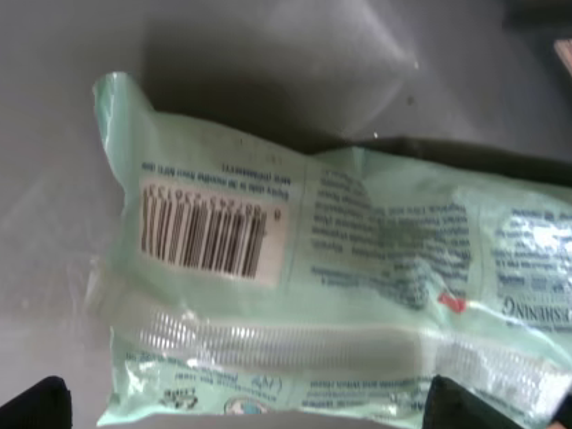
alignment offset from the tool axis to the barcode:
left 0.4 cm, then up 3.7 cm
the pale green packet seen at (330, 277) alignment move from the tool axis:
right 1.9 cm, then up 2.8 cm
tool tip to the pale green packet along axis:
0.5 cm
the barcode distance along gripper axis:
0.6 cm
